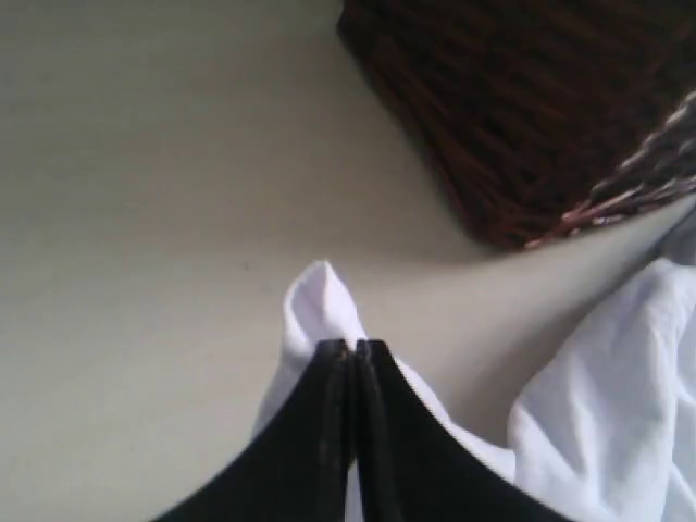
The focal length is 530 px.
Operator: How far apart, point to point, are the basket at <522, 109> and the surface at <421, 336>?
Robot: 0.126 m
Operator: Please tell me the depth of the surface at <30, 57> as seen from the camera.
Robot: 0.319 m
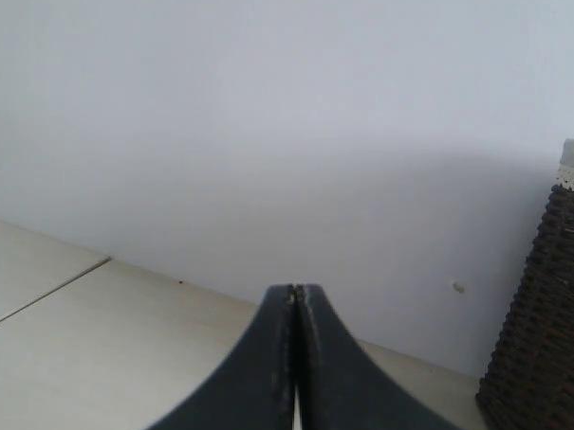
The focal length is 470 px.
Operator: How far apart, point to point, are the surface at <71, 230> and the pale wall at <274, 131>?
Robot: 0.392 m
Operator: Please tell me the depth of the surface at <421, 325> as seen from the camera.
Robot: 0.688 m
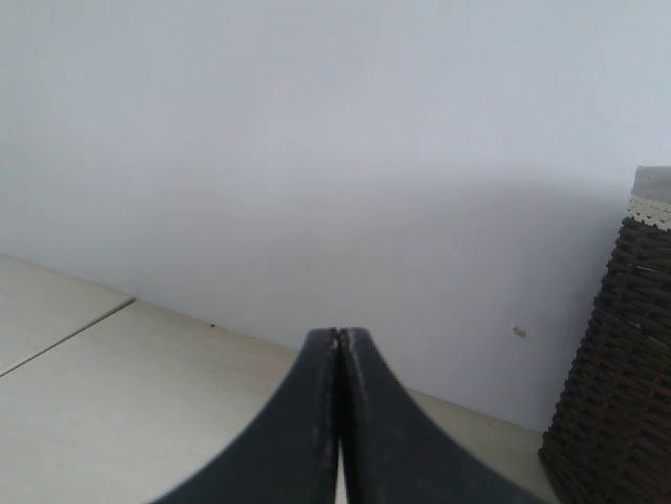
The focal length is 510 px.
Operator: How far apart, point to point, are the basket at <618, 390> and the surface at <587, 59>?
Robot: 0.340 m
Operator: Please tell me the depth of the pale wall at <315, 156> as seen from the camera.
Robot: 0.655 m
